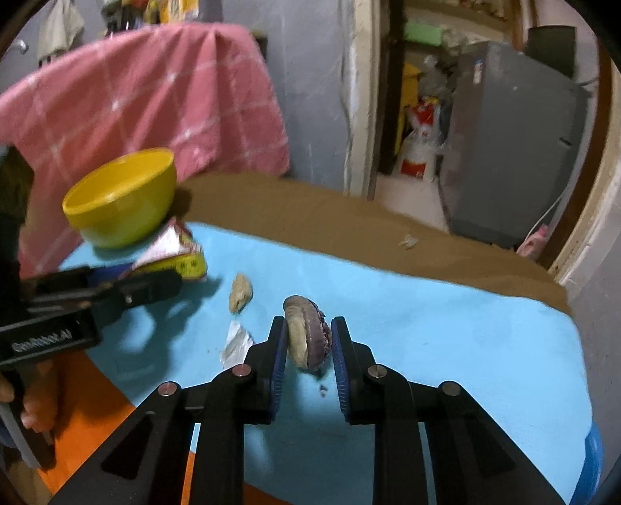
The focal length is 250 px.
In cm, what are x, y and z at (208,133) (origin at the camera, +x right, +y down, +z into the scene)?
(-16.8, -20.0, 34.9)

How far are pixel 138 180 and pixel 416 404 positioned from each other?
0.343 m

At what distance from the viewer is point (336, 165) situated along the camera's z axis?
603 mm

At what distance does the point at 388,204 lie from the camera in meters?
1.157

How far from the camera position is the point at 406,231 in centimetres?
17.9

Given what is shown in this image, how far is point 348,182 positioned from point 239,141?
298 millimetres

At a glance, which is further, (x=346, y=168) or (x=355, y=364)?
(x=346, y=168)

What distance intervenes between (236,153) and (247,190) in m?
0.273

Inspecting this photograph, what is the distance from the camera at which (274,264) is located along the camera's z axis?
170 mm

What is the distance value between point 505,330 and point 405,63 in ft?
4.716

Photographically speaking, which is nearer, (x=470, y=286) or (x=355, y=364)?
(x=355, y=364)

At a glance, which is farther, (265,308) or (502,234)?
(502,234)

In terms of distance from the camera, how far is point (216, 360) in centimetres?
12.5

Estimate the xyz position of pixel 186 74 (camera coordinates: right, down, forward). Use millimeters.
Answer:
(-193, -285, 274)

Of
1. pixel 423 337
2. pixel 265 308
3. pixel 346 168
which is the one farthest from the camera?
pixel 346 168

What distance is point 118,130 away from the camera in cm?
22.2

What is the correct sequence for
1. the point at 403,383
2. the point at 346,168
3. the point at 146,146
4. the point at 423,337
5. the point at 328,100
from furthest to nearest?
the point at 346,168 > the point at 328,100 > the point at 146,146 > the point at 423,337 > the point at 403,383

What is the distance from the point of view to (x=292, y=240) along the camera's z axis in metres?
0.183

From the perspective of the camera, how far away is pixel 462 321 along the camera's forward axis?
0.121 m

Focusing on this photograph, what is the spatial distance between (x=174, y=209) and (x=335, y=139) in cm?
44.2

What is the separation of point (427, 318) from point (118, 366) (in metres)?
0.202

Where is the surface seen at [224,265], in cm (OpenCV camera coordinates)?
(-6.3, 1.0, 17.3)

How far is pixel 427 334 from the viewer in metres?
0.124
